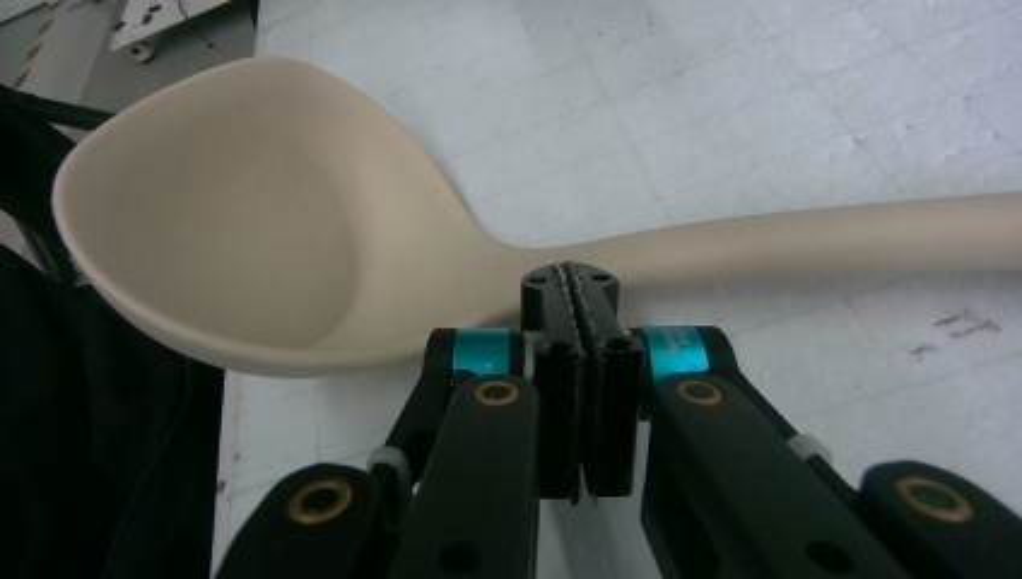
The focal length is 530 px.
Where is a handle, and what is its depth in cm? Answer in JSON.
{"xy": [934, 235], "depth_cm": 9.5}
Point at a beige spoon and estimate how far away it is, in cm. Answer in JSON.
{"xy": [275, 235], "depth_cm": 14.8}
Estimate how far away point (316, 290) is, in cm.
14.2
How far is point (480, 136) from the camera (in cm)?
15.9
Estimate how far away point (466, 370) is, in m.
0.084
